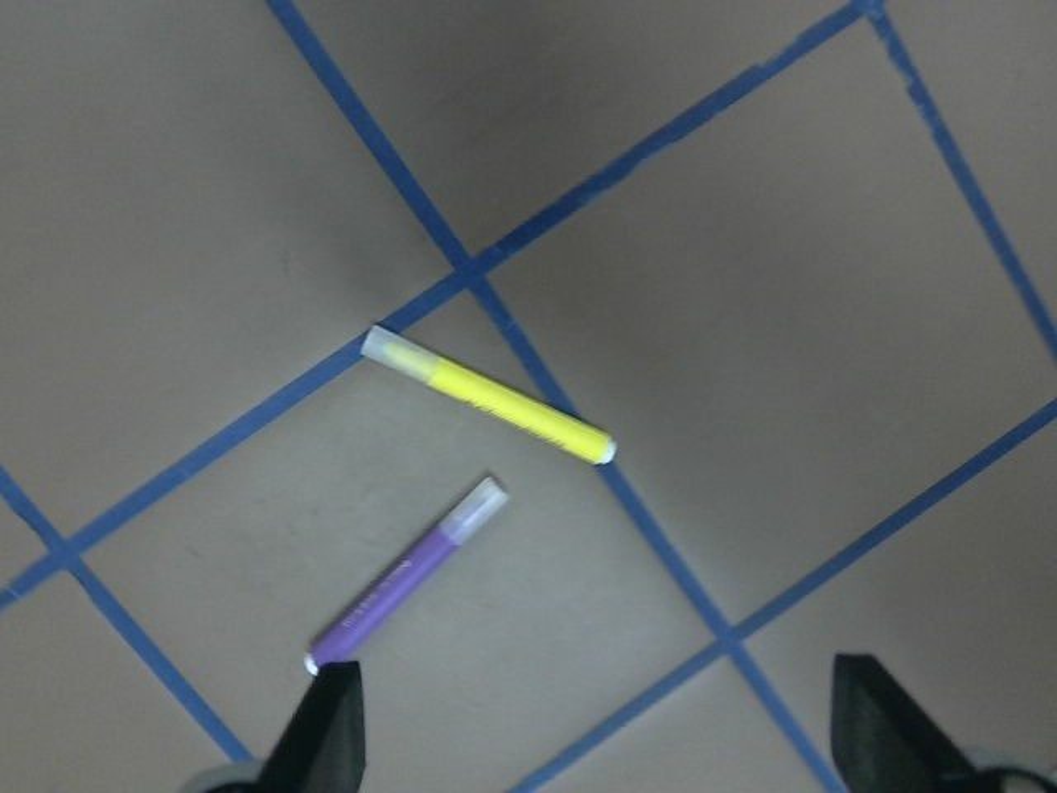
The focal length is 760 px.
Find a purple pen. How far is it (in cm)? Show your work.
Location: (405, 580)
Endpoints: (310, 671), (498, 483)
Apparent size = √((498 - 310)² + (671 - 483)²) = 266 px
Actual size ≈ 13.2 cm
Depth = focal length × actual size / apparent size = 760 × 13.2 / 266 = 37.7 cm
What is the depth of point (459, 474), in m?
0.378
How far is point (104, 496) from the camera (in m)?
0.360
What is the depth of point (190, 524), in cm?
36.6
